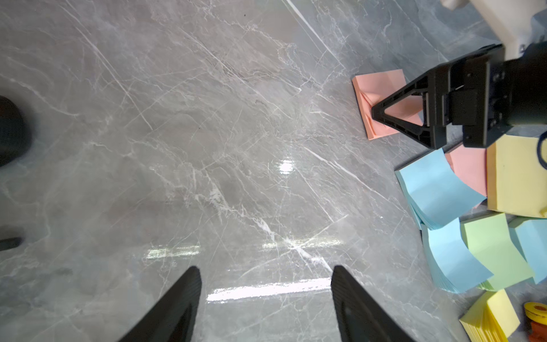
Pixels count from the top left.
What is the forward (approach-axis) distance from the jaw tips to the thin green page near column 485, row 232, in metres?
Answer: 0.128
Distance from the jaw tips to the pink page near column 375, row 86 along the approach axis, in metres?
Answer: 0.196
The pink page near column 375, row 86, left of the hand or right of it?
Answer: right
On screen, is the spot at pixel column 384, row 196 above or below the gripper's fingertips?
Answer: above
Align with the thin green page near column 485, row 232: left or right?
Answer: right
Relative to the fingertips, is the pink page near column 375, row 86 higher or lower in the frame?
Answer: higher
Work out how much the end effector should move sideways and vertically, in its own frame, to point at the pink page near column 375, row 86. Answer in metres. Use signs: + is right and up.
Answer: 0.136, 0.065
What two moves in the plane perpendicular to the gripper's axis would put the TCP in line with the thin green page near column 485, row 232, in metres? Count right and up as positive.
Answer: 0.290, -0.098
